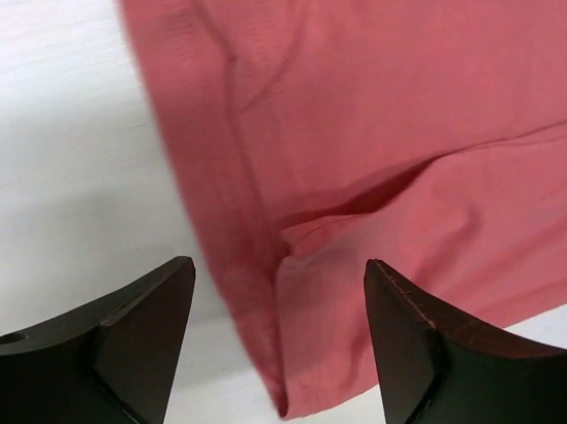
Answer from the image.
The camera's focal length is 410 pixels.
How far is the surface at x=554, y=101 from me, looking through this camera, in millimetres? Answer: It's roughly 187 millimetres from the lens.
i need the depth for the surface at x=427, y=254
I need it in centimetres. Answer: Approximately 20.9 centimetres.
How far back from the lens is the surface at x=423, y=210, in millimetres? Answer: The surface at x=423, y=210 sits about 196 millimetres away.
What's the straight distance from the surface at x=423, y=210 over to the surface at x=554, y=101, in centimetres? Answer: The distance is about 7.9 centimetres.
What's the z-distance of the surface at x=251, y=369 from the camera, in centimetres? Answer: 21.7 centimetres or so.
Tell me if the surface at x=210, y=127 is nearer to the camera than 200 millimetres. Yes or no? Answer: yes
